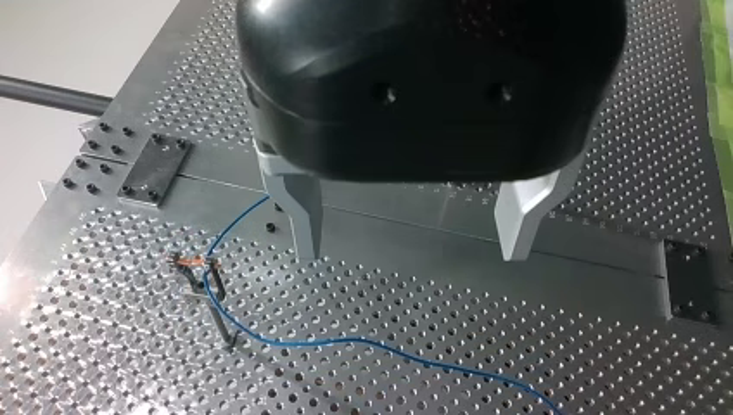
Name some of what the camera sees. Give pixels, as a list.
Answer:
- cable (363, 341)

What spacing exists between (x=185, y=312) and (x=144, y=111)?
29.2 cm

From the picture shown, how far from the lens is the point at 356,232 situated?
599 mm

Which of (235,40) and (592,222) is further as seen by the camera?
(235,40)

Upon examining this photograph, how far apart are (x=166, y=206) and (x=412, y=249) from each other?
0.932ft

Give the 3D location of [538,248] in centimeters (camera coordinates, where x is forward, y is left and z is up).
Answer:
(60.3, -19.0, -2.8)

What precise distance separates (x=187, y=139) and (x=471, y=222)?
1.191 feet

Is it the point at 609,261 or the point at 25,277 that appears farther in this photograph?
the point at 609,261

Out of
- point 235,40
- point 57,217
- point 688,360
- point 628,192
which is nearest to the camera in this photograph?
point 688,360

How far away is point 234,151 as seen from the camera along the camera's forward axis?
650 mm

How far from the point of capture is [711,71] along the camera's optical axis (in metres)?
0.788

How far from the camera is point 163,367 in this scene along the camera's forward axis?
505 mm

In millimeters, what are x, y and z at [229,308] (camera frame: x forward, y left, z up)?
(540, 147, -87)

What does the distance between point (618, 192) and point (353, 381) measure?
402 millimetres

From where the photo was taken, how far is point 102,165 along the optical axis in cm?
62.6

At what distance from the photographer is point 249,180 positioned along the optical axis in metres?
0.628

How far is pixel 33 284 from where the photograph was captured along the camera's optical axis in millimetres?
541

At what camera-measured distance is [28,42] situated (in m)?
1.627
